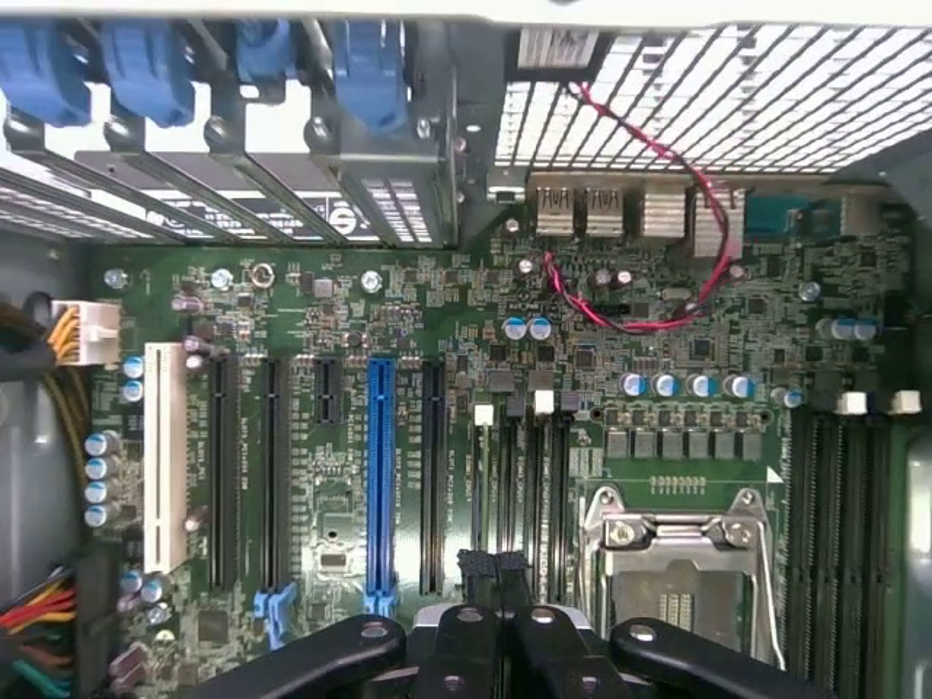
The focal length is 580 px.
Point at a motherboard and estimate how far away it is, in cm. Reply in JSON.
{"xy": [335, 421], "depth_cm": 21.7}
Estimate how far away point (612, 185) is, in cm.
19.9
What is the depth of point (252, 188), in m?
0.145
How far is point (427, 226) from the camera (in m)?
0.183
